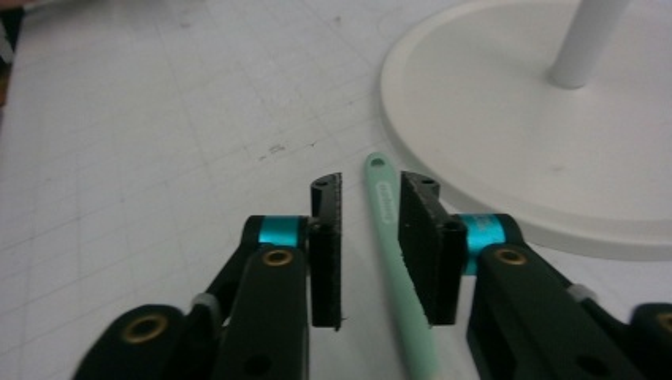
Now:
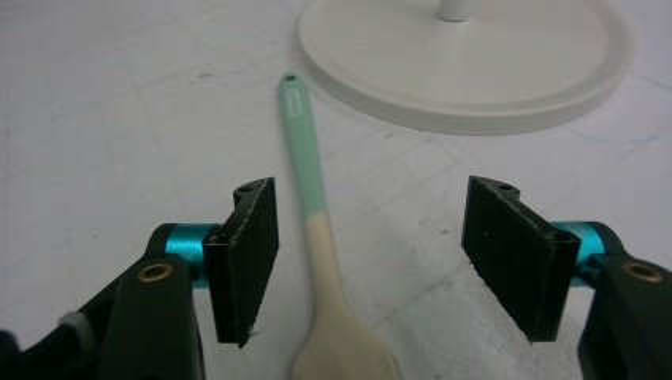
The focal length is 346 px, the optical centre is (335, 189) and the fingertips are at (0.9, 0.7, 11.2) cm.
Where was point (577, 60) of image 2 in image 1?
out of view
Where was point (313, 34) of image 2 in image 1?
[399, 101]
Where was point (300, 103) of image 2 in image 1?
[393, 204]
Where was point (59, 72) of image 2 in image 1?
[125, 136]
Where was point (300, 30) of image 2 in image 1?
[383, 92]
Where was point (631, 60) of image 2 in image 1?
out of view
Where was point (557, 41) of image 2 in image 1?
out of view
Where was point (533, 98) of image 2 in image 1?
out of view
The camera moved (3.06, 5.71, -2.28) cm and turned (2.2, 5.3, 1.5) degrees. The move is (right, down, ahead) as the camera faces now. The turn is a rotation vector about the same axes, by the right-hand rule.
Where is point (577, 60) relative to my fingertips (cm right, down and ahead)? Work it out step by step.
In image 1: out of view, so can't triangulate
Depth by eye ≈ 18.7 cm
Right of the camera ≈ 13.2 cm
Down from the camera ≈ -7.1 cm
From the fingertips = (right, down, depth) − fingertips = (13.2, -7.1, 18.7) − (0.9, 0.7, 11.2) = (12.3, -7.8, 7.5) cm
Between the fingers? no
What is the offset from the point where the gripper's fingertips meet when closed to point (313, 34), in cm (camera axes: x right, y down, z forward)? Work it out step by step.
In image 1: (399, 101)
Lens distortion: small
Corrected for the turn = (399, 101) rotated by (-2.2, -5.3, -1.5) degrees = (364, 115)
Shift in y = 115 − 34 = 81 px
Pixels from centre = 115 − 189 = -74 px
Depth = (focal length × move down − pixels from centre × move ahead) ÷ shift = (346 × 5.71 − (-74) × (-2.28)) ÷ 81 = (1975.66 − 168.72) ÷ 81 = 1806.94 ÷ 81 = 22.3 cm
Right of the camera = (x − centre x) × depth ÷ focal length = (313 − 335) × 22.3 ÷ 346 = -1.4 cm
Down from the camera = (y − centre y) × depth ÷ focal length = (34 − 189) × 22.3 ÷ 346 = -10.0 cm
From the fingertips = (right, down, depth) − fingertips = (-1.4, -10.0, 22.3) − (0.9, 0.7, 11.2) = (-2.3, -10.7, 11.1) cm
Between the fingers? no
